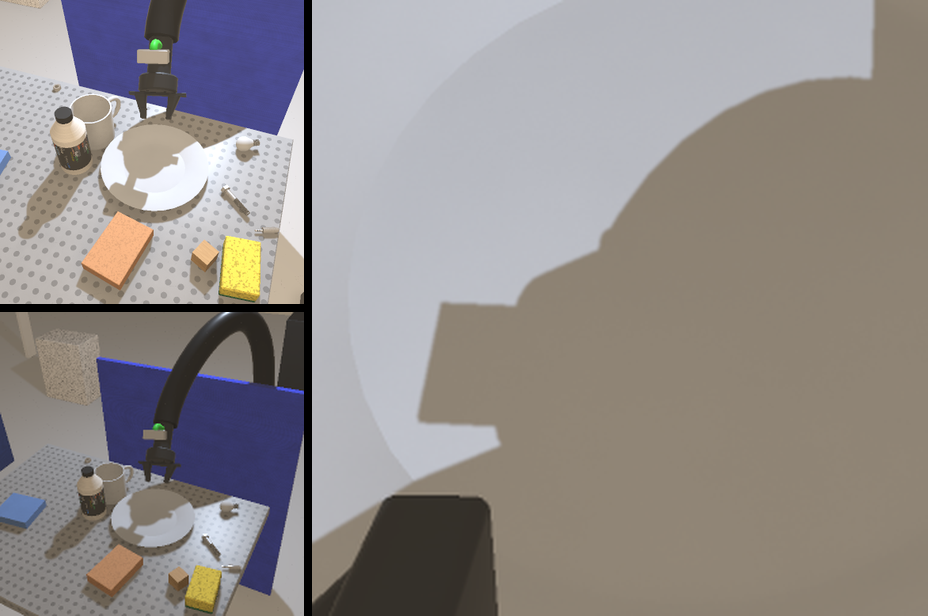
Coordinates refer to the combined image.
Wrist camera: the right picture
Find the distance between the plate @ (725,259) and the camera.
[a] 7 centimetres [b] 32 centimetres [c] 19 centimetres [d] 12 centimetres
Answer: c
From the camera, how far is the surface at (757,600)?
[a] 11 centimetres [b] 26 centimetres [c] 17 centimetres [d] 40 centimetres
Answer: c
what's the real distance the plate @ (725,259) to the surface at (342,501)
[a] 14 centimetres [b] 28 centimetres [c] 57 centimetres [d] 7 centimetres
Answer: d
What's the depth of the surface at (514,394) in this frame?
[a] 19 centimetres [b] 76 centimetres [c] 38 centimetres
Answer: a
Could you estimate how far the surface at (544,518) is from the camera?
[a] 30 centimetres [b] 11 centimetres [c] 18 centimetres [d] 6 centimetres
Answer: c
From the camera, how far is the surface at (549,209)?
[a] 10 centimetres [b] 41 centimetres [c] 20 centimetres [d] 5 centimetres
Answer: c
